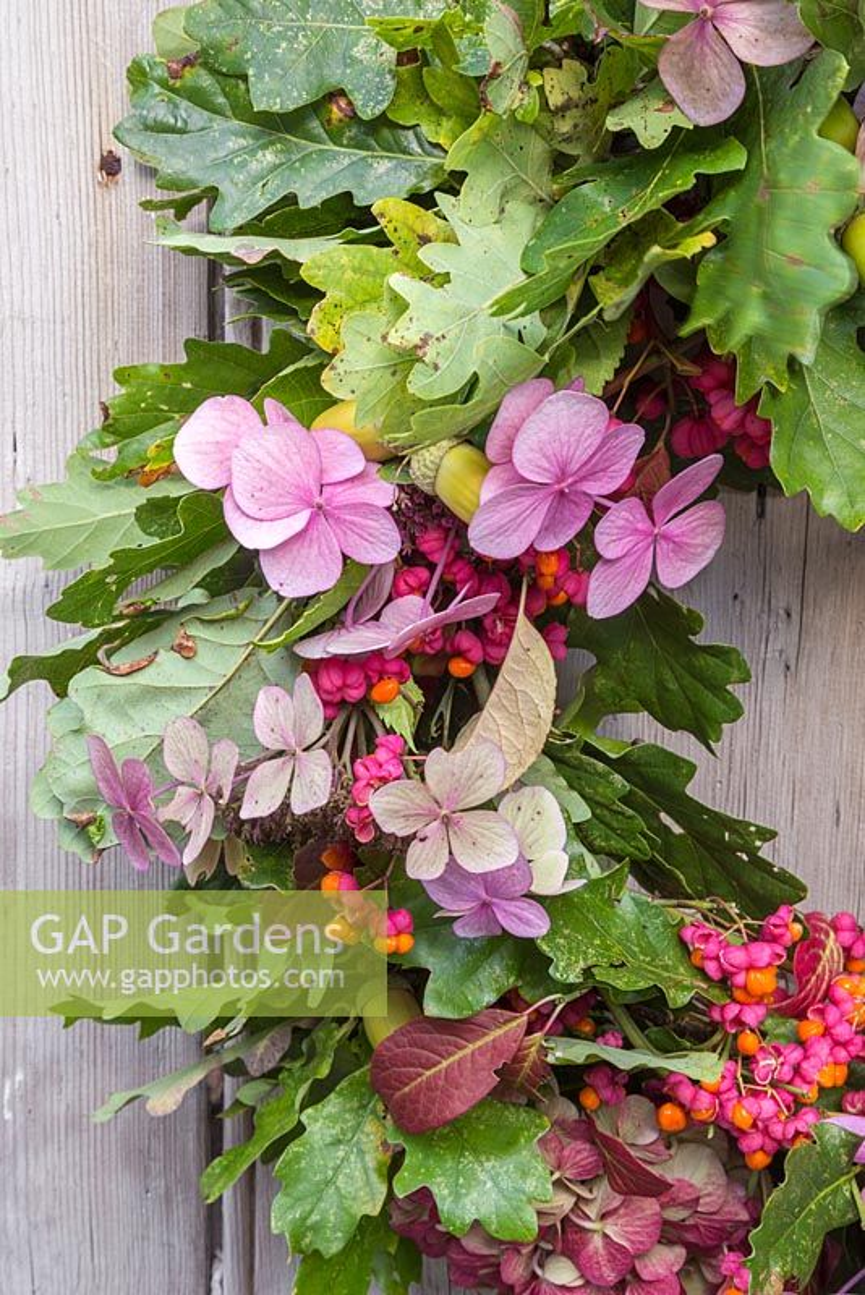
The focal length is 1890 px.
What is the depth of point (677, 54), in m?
0.46
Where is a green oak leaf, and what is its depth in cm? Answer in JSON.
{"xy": [263, 148], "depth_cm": 52.3}
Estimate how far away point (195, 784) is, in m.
0.49
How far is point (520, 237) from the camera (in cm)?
48.3
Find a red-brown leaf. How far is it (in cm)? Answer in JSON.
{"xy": [443, 1065], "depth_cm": 50.8}
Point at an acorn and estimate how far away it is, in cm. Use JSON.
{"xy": [357, 434], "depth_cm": 49.3}
